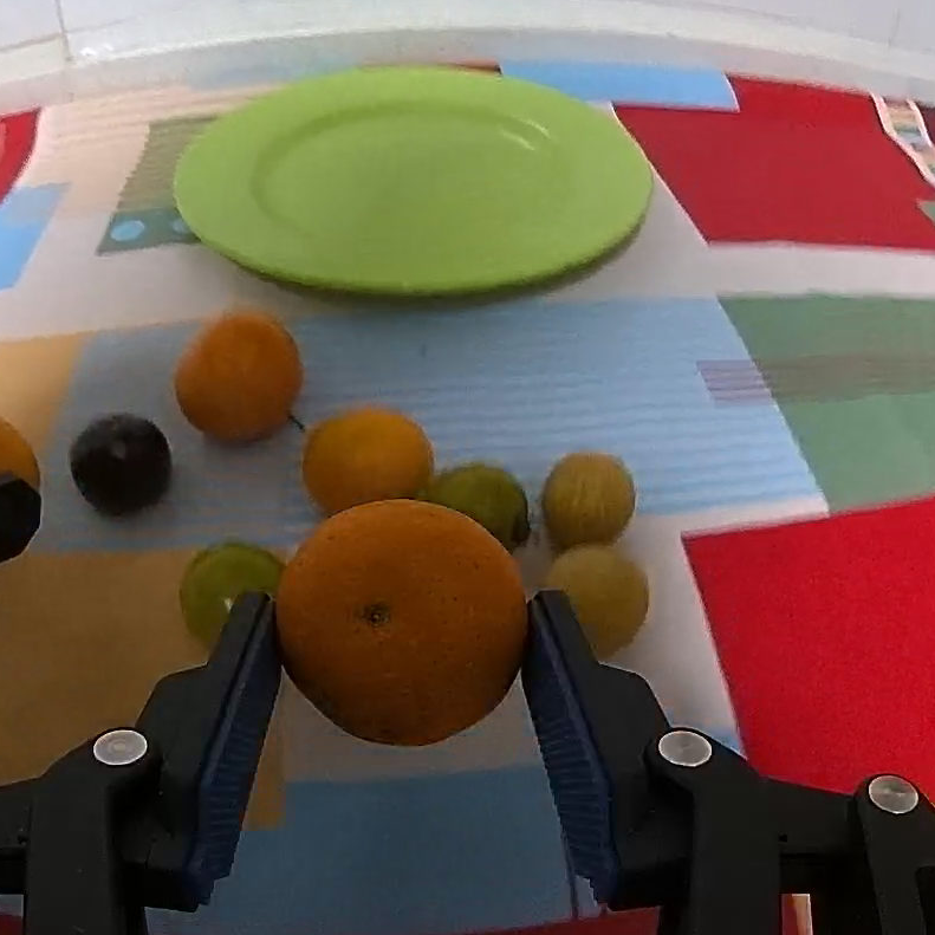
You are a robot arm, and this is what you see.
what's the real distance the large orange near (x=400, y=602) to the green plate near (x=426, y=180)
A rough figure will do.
11 inches
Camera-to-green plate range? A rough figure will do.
13 inches
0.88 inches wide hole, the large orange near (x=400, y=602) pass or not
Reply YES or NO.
NO
